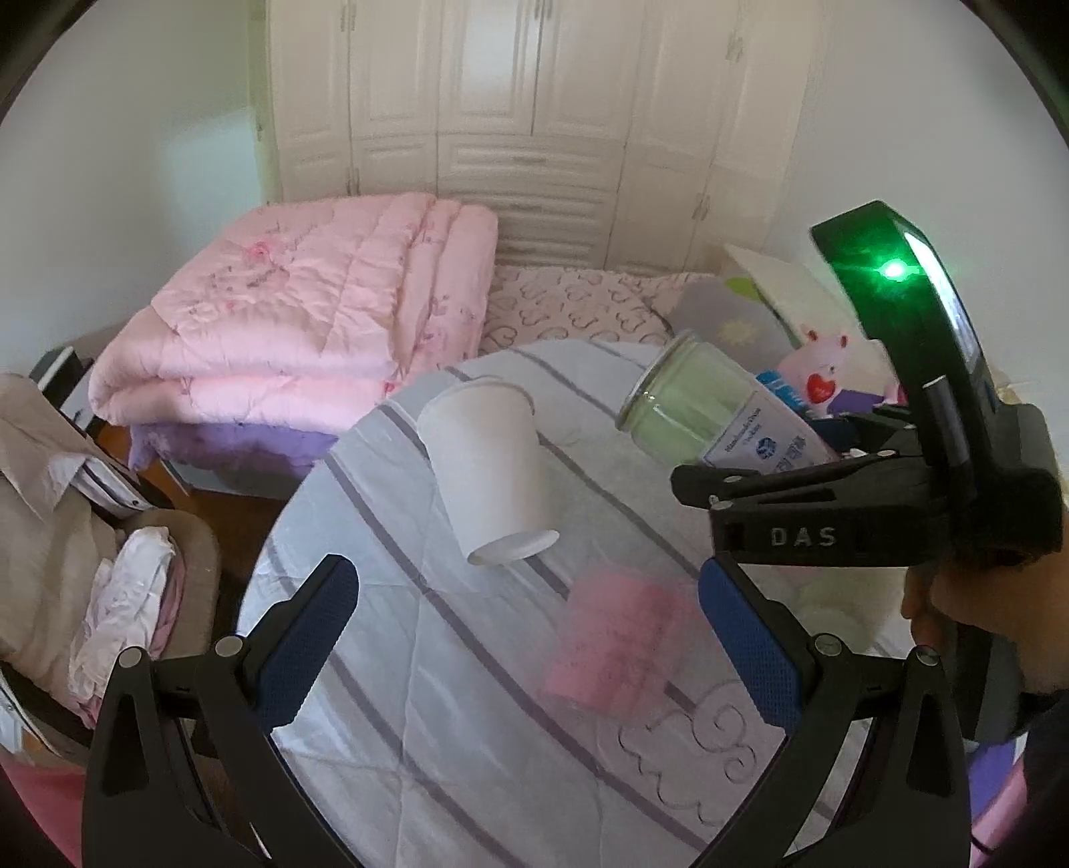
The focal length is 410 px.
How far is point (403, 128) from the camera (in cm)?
129.4
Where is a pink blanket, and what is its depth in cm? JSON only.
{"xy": [309, 308], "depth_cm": 68.7}
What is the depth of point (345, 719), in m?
0.158
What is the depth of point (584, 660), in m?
0.153
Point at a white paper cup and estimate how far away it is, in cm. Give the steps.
Location: (476, 432)
Endpoints: (438, 486), (541, 456)
Apparent size = √((541 − 438)² + (486 − 456)²) = 107 px
Real size ≈ 5.7 cm
Depth = focal length × real size / apparent size = 410 × 5.7 / 107 = 21.8 cm
